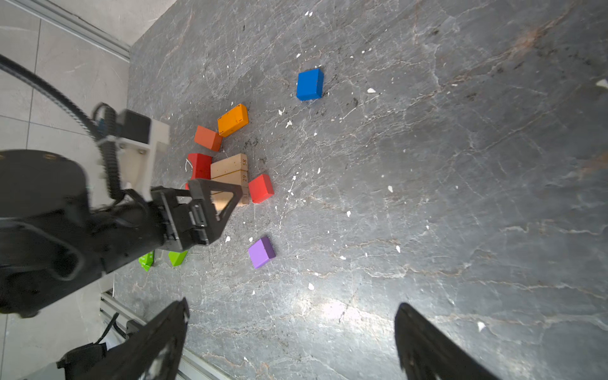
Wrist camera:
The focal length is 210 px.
An instruction says 'move ___ from the red-orange block @ x=207, y=137 to reach the blue cube @ x=309, y=78' in the camera's view. Which word would make it wrong, right or left?
left
To increase the gap between the blue cube @ x=309, y=78 and the red-orange block @ x=207, y=137 by moving only the blue cube @ x=309, y=78, do I sweep it left or right in the image?
right
